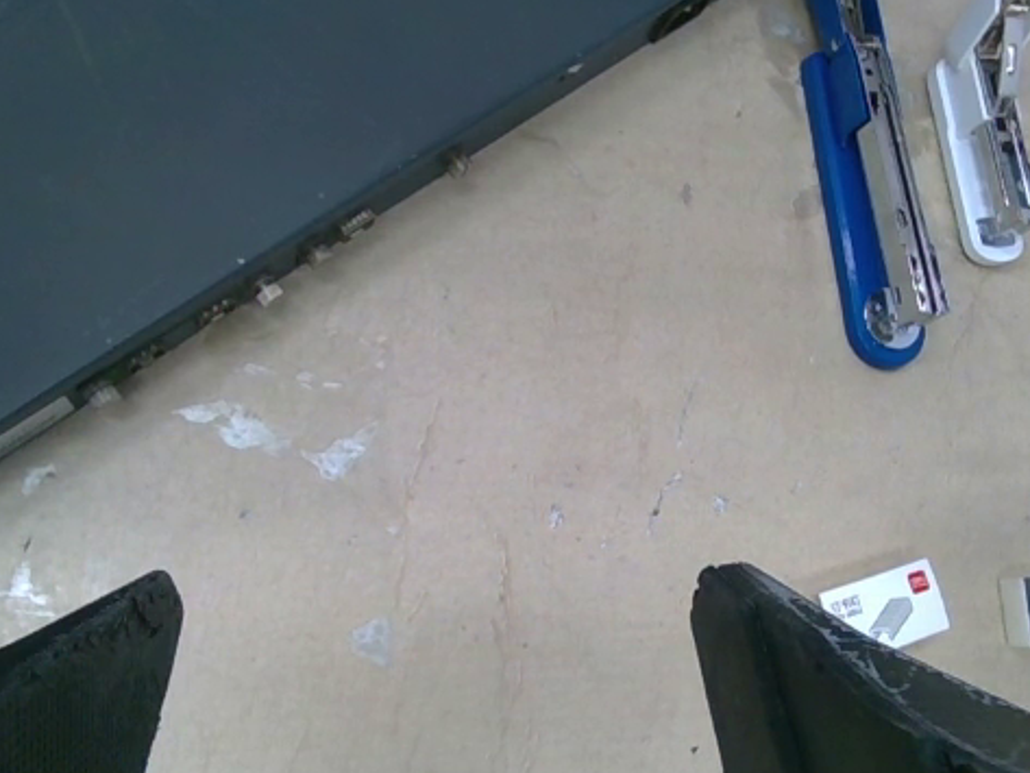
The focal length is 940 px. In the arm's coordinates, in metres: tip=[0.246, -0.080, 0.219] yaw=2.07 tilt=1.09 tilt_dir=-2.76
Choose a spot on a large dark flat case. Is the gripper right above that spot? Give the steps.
Large dark flat case: pixel (112, 136)
Spot straight below the gripper: (350, 628)
Error right in the picture ≈ -0.091 m
Error up in the picture ≈ 0.161 m
Picture right, in the arm's axes = (cos(yaw), sin(yaw)) = (cos(2.07), sin(2.07)) = (-0.479, 0.878)
Picture up, in the arm's axes = (-sin(yaw), cos(yaw)) = (-0.878, -0.479)
Move = error right · picture right + error up · picture up = -0.091 · (-0.479, 0.878) + 0.161 · (-0.878, -0.479) = (-0.098, -0.157) m
Target = tip + move = (0.246, -0.080) + (-0.098, -0.157) = (0.148, -0.237) m
Distance to move = √((-0.098)² + (-0.157)²) = 0.185 m
Lined up (within 0.02 m)? 0.185 ≥ 0.02, so no
